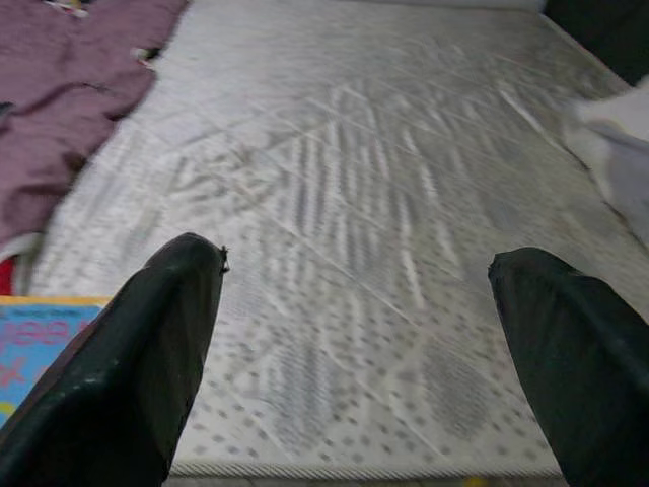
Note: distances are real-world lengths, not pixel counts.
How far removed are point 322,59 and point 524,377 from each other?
3.202ft

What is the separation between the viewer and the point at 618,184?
0.64m

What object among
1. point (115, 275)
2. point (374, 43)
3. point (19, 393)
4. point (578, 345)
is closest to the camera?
point (578, 345)

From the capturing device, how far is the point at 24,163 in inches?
22.19

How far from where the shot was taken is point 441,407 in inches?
15.90

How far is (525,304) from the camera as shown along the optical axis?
0.09 m

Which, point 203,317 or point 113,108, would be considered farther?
point 113,108

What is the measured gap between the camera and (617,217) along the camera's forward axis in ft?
2.11

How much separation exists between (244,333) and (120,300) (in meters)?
0.39

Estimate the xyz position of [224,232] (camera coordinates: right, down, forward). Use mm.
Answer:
(-134, -9, 547)

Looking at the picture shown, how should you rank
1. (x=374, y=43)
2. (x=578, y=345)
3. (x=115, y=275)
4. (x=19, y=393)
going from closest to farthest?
(x=578, y=345)
(x=19, y=393)
(x=115, y=275)
(x=374, y=43)

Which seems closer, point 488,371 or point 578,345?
point 578,345

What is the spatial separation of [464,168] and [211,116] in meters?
0.46

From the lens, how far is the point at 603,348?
2.51 inches

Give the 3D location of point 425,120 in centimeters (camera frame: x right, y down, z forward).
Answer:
(19.3, -23.1, 79.9)

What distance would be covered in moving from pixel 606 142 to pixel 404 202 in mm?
352

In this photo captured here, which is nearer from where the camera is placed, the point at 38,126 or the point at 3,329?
the point at 3,329

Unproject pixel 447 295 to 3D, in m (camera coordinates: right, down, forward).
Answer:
(0.148, 0.068, 0.501)

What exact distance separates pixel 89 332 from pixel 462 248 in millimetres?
546

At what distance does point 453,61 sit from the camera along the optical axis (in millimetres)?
1011

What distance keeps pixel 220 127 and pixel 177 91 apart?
0.520ft

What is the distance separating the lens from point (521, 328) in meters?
0.09

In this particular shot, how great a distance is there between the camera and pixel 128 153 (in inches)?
25.66
